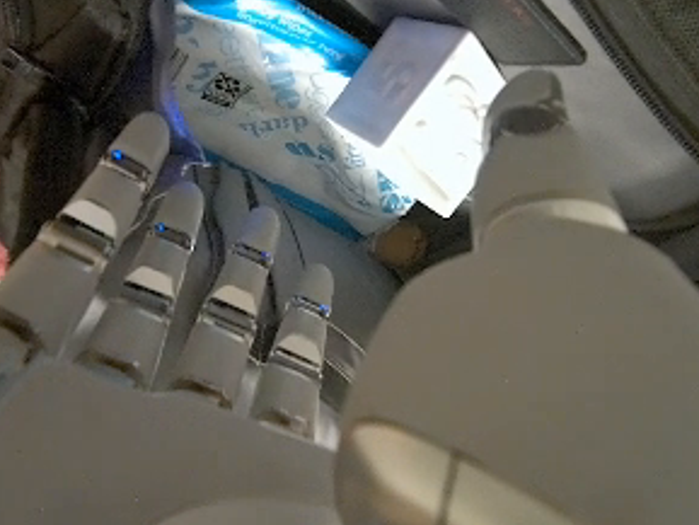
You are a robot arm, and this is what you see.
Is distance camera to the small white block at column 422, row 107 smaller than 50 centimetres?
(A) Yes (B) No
A
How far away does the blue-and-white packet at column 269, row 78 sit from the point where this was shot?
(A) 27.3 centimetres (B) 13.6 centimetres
A
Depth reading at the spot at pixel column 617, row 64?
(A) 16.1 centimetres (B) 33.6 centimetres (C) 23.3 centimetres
A
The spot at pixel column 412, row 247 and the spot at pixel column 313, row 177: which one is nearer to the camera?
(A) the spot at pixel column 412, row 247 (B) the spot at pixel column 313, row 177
B
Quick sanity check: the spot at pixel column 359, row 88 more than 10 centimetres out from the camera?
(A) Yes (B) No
A
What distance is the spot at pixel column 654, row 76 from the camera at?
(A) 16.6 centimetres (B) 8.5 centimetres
A
